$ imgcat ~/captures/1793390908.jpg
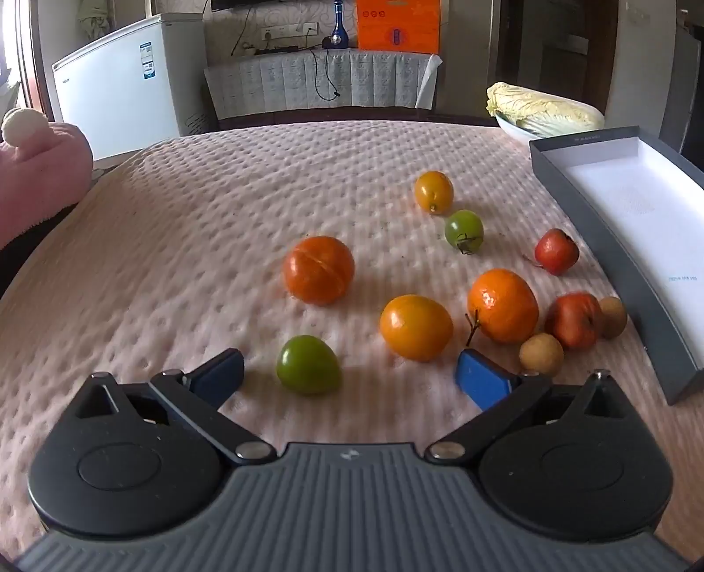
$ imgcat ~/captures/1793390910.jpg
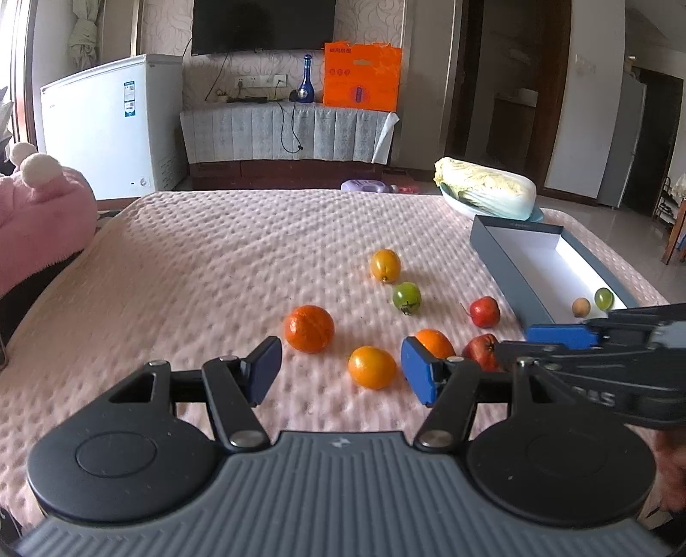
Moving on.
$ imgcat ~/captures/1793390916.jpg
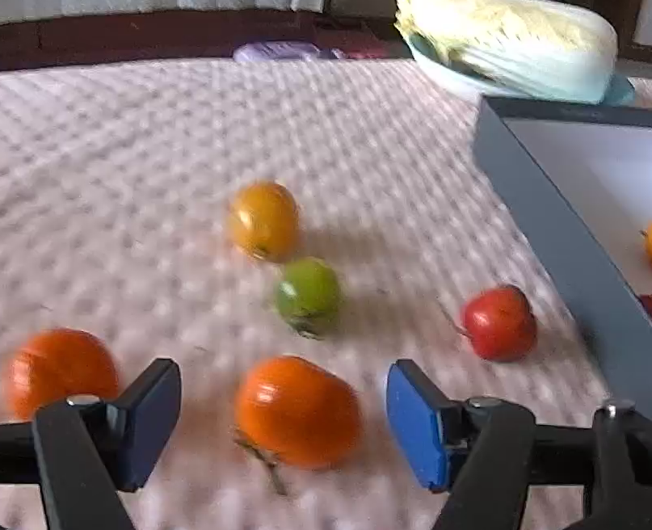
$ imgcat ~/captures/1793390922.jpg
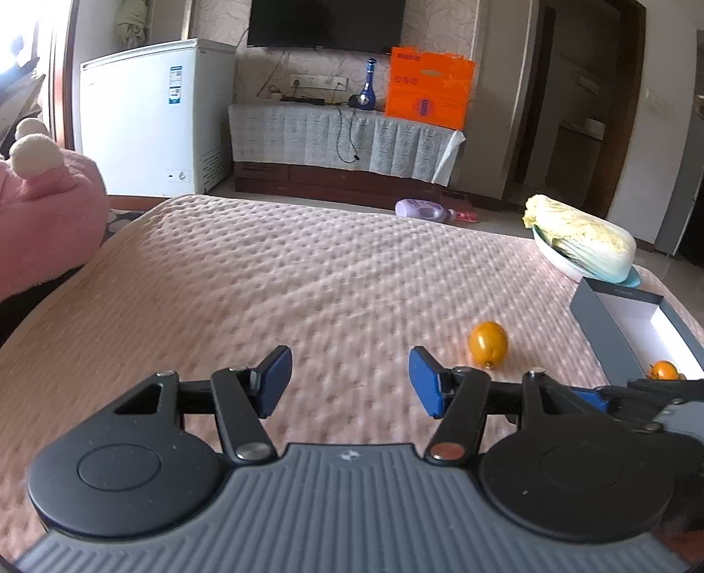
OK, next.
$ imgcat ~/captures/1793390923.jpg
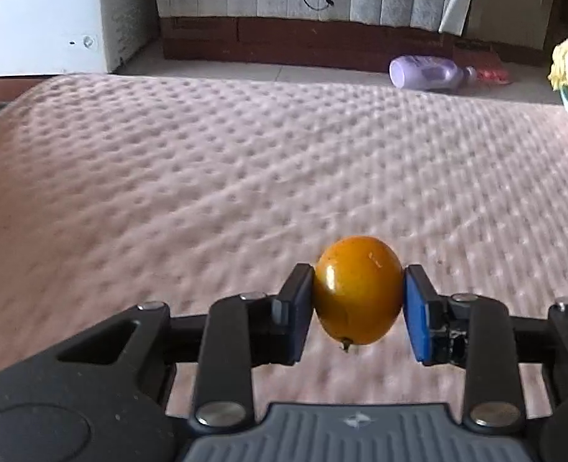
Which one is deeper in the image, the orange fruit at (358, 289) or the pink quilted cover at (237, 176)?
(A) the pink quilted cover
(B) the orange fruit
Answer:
A
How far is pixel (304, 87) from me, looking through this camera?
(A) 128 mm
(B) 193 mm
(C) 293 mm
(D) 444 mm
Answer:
D
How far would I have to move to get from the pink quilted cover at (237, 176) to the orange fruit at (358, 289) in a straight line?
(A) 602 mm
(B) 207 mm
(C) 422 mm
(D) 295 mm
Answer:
B
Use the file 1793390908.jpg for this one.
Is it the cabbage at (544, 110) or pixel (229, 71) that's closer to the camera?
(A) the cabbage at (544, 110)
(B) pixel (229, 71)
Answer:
A
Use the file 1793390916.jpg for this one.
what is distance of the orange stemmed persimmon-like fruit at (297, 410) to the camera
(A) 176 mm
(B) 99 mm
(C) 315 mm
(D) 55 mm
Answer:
A
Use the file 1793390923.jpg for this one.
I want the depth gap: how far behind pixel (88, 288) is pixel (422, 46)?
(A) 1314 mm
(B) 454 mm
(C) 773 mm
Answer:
A
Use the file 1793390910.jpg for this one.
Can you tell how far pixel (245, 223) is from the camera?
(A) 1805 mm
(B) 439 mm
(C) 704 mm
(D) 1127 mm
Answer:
B
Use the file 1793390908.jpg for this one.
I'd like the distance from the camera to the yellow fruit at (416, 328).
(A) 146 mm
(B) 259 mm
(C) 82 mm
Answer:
A
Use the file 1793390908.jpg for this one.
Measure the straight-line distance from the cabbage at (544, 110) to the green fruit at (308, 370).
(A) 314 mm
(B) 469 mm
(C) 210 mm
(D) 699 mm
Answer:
B
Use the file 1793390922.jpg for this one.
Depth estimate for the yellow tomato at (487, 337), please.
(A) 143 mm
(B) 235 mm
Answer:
B
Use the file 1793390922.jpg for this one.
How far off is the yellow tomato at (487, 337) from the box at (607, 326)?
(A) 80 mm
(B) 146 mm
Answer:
B
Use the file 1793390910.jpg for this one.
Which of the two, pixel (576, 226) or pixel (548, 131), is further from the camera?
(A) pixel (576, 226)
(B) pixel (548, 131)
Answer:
B
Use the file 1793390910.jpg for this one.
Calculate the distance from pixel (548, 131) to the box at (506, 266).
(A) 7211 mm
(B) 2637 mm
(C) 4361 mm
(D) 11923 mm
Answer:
B
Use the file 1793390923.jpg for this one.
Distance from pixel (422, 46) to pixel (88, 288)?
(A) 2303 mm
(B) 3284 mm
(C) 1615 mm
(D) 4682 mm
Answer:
C
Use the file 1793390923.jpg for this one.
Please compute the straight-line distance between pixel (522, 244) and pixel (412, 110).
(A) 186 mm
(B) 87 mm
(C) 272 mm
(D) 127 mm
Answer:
A
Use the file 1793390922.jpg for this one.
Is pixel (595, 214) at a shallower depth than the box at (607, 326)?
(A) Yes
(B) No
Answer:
B
